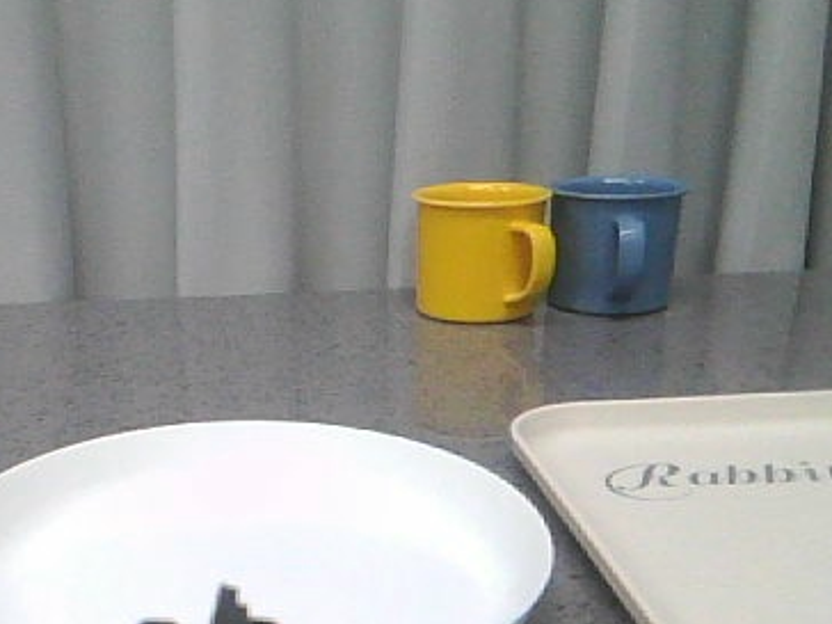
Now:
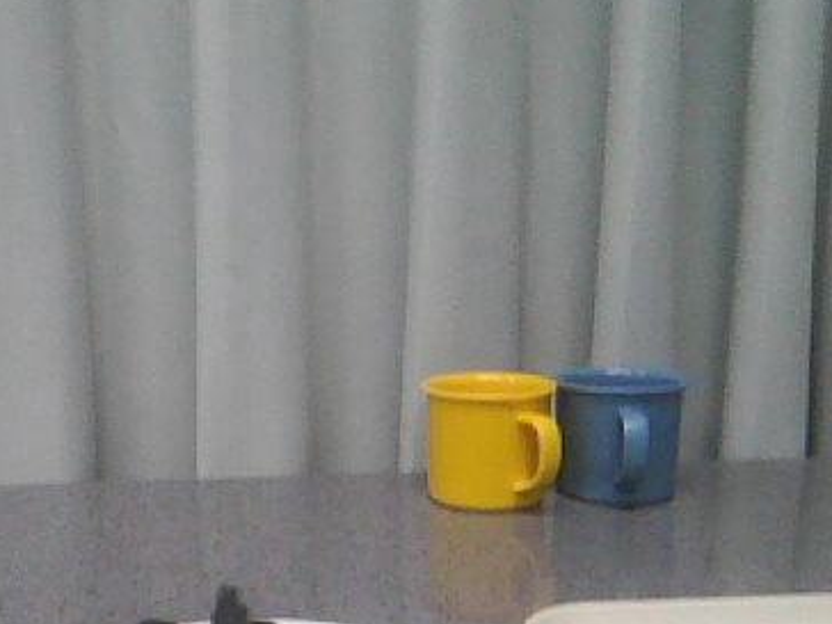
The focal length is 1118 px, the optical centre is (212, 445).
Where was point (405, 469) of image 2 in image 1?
[393, 286]
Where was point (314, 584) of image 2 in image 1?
[298, 392]
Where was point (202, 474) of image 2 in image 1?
[183, 292]
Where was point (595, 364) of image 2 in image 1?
[592, 172]
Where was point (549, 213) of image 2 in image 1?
[550, 8]
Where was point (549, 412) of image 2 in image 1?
[543, 220]
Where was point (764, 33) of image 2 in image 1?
out of view
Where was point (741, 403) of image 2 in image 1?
[740, 214]
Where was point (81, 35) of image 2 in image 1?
out of view
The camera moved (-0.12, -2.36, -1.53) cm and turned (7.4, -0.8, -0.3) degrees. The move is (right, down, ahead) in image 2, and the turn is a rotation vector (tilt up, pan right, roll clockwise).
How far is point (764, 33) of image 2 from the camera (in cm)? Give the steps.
In image 1: out of view, so can't triangulate
Estimated depth: about 68.6 cm
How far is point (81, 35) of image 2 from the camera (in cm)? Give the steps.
In image 1: out of view, so can't triangulate
Estimated depth: about 69.2 cm
